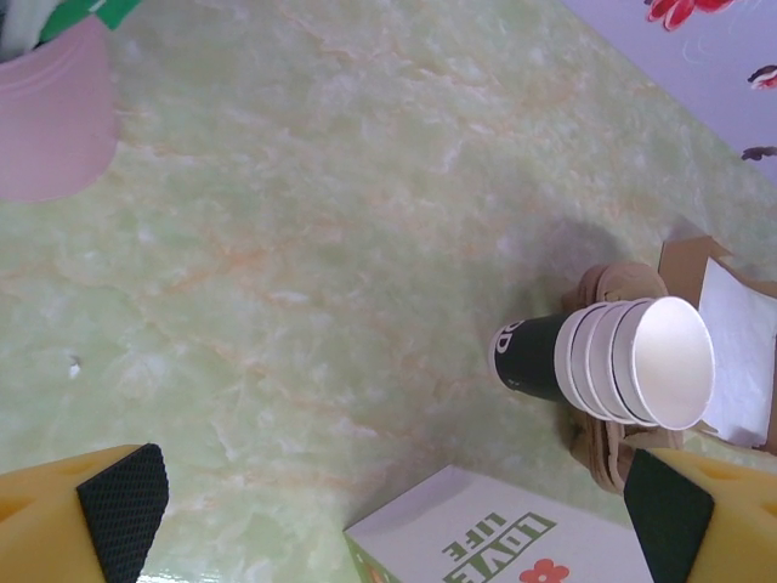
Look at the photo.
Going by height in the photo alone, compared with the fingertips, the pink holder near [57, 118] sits higher.
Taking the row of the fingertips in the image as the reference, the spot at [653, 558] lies below it.
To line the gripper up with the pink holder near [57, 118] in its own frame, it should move 15.8 centimeters left and 3.5 centimeters up.
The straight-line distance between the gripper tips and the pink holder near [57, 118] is 22.8 centimeters.
